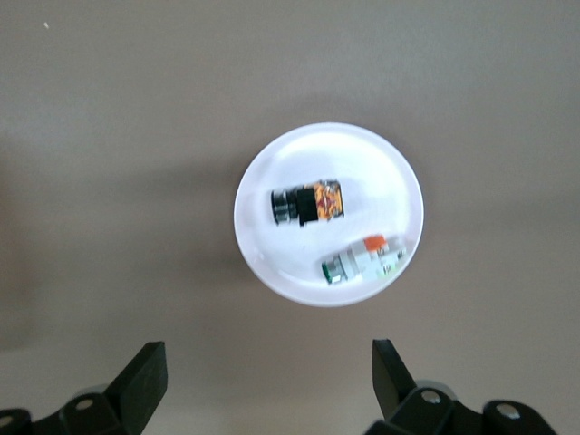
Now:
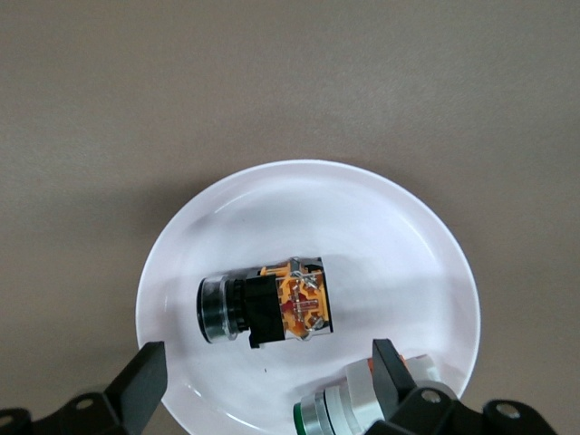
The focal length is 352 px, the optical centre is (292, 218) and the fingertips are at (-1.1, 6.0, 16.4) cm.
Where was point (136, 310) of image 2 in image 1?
[234, 211]
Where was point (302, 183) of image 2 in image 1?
[326, 137]
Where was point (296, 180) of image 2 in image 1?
[323, 135]
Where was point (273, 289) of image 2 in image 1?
[312, 193]
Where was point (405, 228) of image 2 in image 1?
[385, 163]
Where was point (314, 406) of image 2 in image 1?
[334, 262]
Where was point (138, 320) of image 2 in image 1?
[235, 216]
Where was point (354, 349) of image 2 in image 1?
[355, 231]
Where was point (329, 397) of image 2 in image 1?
[341, 256]
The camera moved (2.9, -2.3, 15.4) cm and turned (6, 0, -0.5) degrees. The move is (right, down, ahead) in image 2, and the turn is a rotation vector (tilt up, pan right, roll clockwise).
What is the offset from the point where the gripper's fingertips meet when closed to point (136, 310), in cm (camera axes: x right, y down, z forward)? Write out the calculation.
Match in image 1: (234, 211)
Lens distortion: small
With the camera's turn undone = (234, 211) rotated by (-6, 0, 0.5) degrees = (234, 247)
Parallax in x = 234 − 136 = 98 px
Pixels from centre = 234 − 292 = -58 px
Depth = (focal length × move right − pixels from centre × move ahead) / parallax = (352 × 2.9 − (-58) × 15.4) / 98 = (1020.8 − (-893.2)) / 98 = 1914 / 98 = 19.5 cm
Right of the camera = (x − centre x) × depth / focal length = (136 − 292) × 19.5 / 352 = -8.6 cm
Down from the camera = (y − centre y) × depth / focal length = (310 − 218) × 19.5 / 352 = 5.1 cm
From the fingertips = (right, down, depth) − fingertips = (-8.6, 5.1, 19.5) − (-1.1, 6.0, 16.4) = (-7.5, -0.9, 3.1) cm
Between the fingers? no
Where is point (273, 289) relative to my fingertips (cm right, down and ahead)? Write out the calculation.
Match in image 1: (312, 193)
Lens distortion: small
With the camera's turn undone = (312, 193) rotated by (-6, 0, 0.5) degrees = (312, 230)
Parallax in y = 230 − 289 = -59 px
Pixels from centre = 230 − 218 = 12 px
Depth = (focal length × move down − pixels from centre × move ahead) / parallax = (352 × (-2.3) − 12 × 15.4) / (-59) = (-809.6 − 184.8) / (-59) = -994.4 / (-59) = 16.9 cm
Right of the camera = (x − centre x) × depth / focal length = (273 − 292) × 16.9 / 352 = -0.9 cm
Down from the camera = (y − centre y) × depth / focal length = (289 − 218) × 16.9 / 352 = 3.4 cm
From the fingertips = (right, down, depth) − fingertips = (-0.9, 3.4, 16.9) − (-1.1, 6.0, 16.4) = (0.2, -2.6, 0.5) cm
Between the fingers? no
